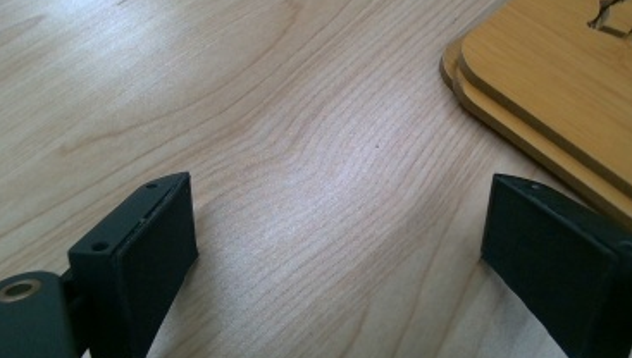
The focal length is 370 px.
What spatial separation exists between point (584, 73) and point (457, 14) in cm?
4.9

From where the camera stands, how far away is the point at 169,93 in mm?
123

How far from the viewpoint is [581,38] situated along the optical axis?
5.12 inches

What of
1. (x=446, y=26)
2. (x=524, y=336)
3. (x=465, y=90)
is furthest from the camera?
(x=446, y=26)

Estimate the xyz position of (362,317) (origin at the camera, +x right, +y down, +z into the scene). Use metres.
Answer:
(0.012, 0.035, 0.096)

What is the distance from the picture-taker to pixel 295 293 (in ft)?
0.321

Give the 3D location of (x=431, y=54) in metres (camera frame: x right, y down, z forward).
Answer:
(0.042, -0.045, 0.135)

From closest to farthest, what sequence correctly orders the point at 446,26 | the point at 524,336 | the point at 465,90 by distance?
1. the point at 524,336
2. the point at 465,90
3. the point at 446,26

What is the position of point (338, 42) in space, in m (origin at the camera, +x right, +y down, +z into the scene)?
(0.008, -0.050, 0.136)

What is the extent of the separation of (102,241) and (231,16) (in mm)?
107

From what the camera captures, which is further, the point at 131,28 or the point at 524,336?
the point at 131,28

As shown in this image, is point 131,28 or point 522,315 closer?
point 522,315

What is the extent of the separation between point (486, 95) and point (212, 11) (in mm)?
103

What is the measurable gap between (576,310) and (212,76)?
0.116 meters

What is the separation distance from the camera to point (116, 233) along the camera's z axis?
0.063 metres

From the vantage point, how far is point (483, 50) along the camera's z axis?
12.4cm

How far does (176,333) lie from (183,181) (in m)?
0.040

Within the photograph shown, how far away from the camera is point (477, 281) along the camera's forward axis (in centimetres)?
10.1

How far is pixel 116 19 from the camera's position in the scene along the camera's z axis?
0.136 metres

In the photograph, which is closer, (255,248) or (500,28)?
(255,248)

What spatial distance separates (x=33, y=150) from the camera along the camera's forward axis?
0.111 m

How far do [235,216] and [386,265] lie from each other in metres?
0.044

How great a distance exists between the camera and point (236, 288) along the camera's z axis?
9.8cm
